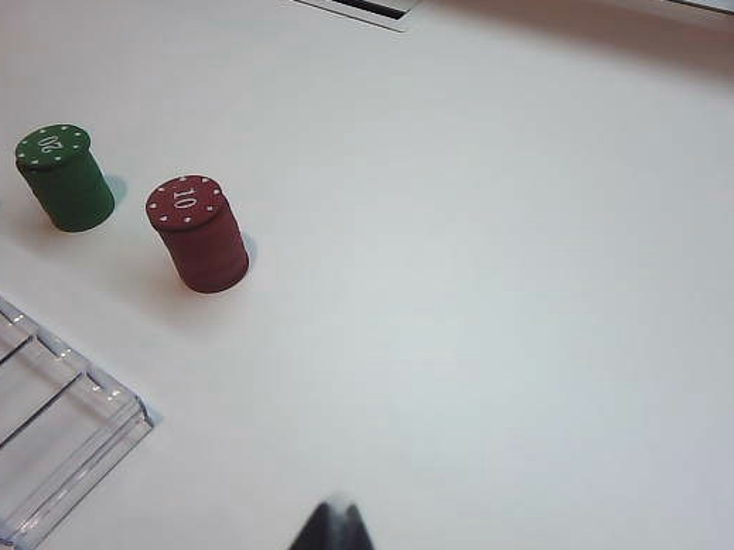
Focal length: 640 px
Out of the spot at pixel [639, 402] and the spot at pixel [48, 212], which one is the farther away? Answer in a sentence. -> The spot at pixel [48, 212] lies farther out.
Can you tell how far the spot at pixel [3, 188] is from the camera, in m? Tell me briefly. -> Around 0.438 meters.
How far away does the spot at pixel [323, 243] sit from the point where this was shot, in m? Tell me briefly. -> Somewhere near 0.384 meters.
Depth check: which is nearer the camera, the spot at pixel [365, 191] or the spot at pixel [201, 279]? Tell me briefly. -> Going with the spot at pixel [201, 279].
